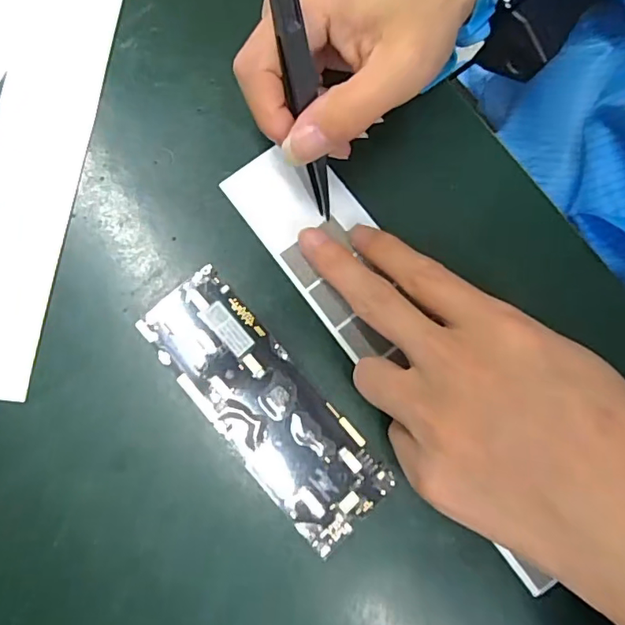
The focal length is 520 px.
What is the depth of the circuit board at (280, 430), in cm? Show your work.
Endpoints: (168, 293), (358, 517)
Actual size ≈ 12.8 cm
Size in pixels = sqrt((358 - 168)^2 + (517 - 293)^2) = 294 px
Distance = focal length * actual size / size in pixels = 520 * 12.8 / 294 = 22.6 cm
